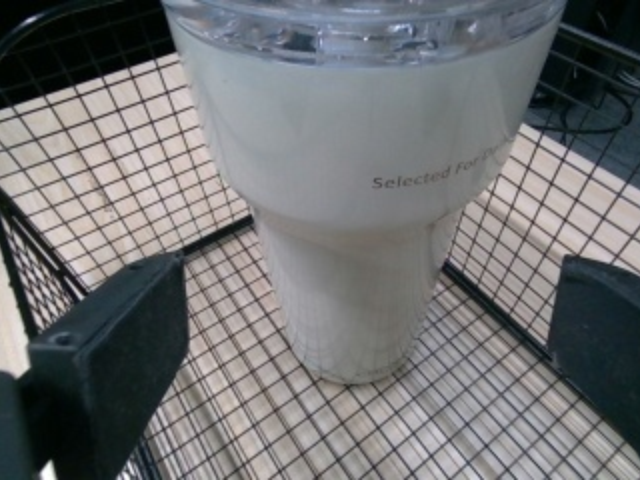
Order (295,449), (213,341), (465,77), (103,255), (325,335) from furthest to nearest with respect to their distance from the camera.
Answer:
1. (103,255)
2. (213,341)
3. (295,449)
4. (325,335)
5. (465,77)

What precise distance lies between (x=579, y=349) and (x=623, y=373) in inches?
0.46

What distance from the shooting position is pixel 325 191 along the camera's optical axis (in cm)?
10.5

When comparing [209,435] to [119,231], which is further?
[119,231]

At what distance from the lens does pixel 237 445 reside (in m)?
0.221

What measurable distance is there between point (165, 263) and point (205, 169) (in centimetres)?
28.9

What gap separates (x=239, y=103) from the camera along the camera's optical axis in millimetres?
96

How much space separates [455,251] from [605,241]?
0.105m

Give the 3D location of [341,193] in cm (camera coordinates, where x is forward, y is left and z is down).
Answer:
(10.4, -0.5, -1.1)

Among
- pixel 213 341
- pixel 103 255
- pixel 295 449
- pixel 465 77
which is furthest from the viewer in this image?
pixel 103 255

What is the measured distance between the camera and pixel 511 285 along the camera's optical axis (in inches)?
10.92

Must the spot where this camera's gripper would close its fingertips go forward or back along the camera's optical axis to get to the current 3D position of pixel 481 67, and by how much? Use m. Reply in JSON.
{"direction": "back", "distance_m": 0.027}

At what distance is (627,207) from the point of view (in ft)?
1.037

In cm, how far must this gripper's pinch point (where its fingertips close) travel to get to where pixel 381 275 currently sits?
3.5

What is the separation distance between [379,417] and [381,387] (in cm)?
1.6

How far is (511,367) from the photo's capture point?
0.792 feet

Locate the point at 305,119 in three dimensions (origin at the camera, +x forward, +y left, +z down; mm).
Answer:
(91, 3, -25)

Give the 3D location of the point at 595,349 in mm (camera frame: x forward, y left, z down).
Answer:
(80, -51, 20)

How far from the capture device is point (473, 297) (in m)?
0.270

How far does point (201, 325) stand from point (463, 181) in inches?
7.96

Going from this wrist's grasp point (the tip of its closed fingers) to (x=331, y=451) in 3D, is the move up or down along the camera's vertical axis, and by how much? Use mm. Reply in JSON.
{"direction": "down", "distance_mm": 99}

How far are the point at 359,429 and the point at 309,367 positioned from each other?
4.1cm

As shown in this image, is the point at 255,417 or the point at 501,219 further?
the point at 501,219

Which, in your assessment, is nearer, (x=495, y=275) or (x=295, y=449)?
(x=295, y=449)

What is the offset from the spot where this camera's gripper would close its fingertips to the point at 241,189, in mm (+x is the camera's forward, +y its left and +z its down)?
(9, 32, -21)

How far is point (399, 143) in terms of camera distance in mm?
93

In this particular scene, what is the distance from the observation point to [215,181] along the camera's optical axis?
0.352 meters
